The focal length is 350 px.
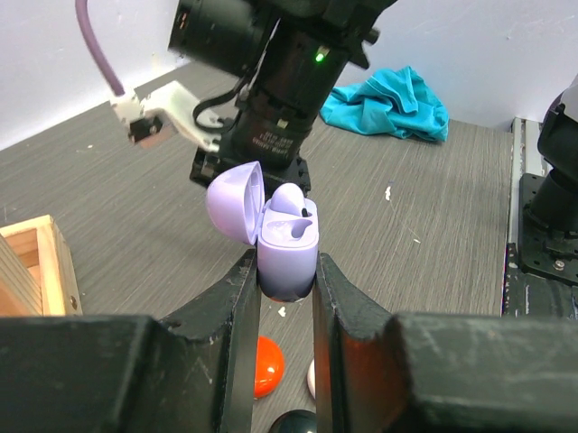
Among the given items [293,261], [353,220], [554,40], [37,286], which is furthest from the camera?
[554,40]

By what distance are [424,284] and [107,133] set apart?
53.0cm

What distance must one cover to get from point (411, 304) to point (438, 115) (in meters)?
0.366

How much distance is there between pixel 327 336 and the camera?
0.275 ft

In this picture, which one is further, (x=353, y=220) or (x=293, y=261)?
(x=353, y=220)

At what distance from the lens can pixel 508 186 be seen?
50.1 cm

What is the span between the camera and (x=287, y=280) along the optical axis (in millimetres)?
113

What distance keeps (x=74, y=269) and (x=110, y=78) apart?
0.224 metres

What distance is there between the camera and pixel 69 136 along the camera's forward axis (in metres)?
0.567

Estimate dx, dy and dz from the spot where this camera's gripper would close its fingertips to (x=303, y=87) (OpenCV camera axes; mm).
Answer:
(13, -107, 94)

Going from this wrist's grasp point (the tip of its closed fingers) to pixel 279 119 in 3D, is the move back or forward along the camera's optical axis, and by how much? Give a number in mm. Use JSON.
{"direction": "forward", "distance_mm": 109}

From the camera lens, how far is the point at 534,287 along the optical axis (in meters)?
0.366

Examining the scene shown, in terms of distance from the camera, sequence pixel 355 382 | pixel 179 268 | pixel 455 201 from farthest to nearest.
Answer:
1. pixel 455 201
2. pixel 179 268
3. pixel 355 382

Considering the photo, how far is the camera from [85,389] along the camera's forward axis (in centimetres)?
3.0

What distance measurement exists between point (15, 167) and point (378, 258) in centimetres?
51.5

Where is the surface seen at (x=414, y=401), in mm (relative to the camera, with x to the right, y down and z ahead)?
(12, 18, 34)

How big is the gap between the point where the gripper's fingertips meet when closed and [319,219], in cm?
29.1

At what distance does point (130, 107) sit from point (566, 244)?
0.468 m

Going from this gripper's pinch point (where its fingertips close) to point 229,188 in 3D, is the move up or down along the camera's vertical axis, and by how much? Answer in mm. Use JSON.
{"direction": "up", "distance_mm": 26}

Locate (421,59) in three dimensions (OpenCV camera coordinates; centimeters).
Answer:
(25.2, -30.0, 66.7)

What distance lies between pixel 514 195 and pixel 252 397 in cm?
49.9

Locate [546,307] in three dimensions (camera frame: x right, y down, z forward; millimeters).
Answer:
(257, 89, 348)

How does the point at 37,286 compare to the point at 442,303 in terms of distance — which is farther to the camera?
the point at 442,303

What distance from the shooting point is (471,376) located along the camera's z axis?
3.1 centimetres

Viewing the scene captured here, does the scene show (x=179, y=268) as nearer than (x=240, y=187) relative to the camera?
No

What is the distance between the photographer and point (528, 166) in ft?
1.773

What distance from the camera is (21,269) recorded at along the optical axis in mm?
261
